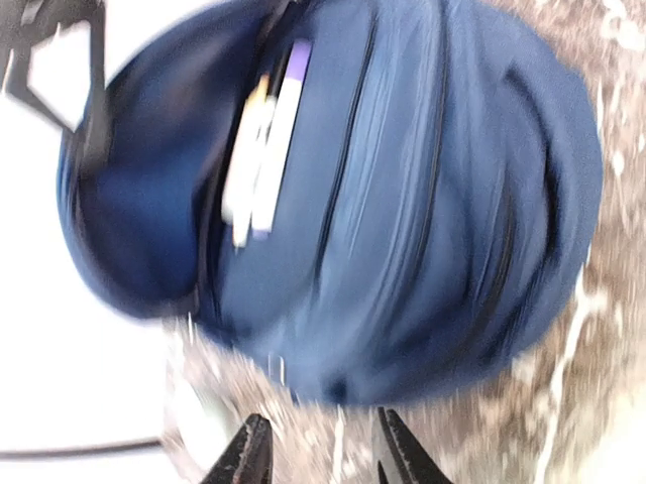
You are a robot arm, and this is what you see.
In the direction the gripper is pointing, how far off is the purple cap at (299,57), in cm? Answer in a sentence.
Along the tool axis, the purple cap at (299,57) sits beyond the tool tip by 17.0 cm.
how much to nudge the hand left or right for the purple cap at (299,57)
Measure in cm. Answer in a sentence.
The side offset from the fingertips to the purple cap at (299,57) works out to 1.3 cm left.
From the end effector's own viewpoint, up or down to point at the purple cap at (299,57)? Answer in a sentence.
Per the wrist feed, pointing the jaws at the purple cap at (299,57) needs a move up.
